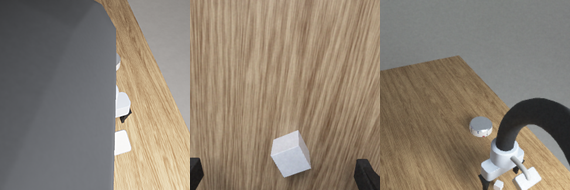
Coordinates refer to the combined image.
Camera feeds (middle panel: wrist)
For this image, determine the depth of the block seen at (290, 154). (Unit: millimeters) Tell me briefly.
Looks like 132 mm.
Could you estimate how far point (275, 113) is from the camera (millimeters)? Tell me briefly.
Looks like 146 mm.
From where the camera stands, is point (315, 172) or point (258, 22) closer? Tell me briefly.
Point (258, 22), by the look of it.
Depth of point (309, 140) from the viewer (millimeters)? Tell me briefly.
Around 153 mm.
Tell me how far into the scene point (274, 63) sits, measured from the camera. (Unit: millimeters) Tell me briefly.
Close to 134 mm.
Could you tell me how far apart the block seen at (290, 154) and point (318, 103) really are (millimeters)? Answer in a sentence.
It comes to 42 mm.
